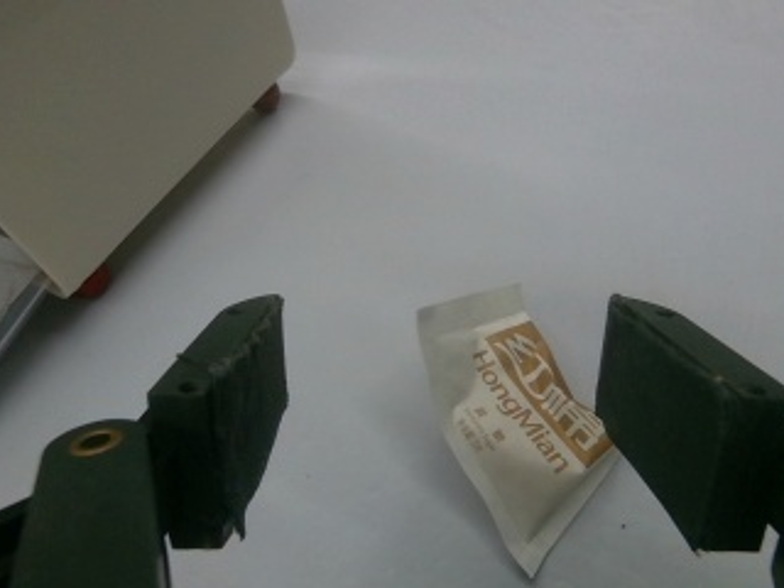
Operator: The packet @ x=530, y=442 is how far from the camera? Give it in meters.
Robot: The depth is 0.133 meters.
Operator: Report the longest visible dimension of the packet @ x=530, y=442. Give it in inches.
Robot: around 2.4 inches
